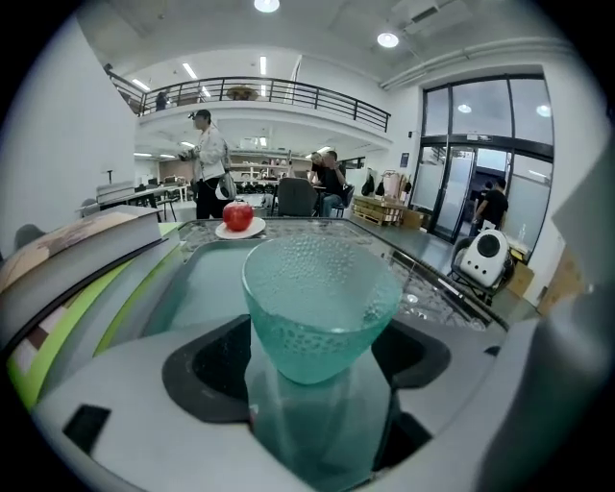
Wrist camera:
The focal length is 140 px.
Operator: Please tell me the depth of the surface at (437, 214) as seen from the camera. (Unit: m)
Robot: Its depth is about 3.135m.
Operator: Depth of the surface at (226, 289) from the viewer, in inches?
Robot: About 6.9in.
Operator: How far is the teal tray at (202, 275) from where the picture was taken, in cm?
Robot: Depth: 19.3cm.
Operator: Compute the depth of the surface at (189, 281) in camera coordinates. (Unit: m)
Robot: Estimated at 0.177m.
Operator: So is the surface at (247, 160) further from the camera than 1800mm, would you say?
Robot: Yep
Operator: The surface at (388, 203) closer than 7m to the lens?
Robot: Yep
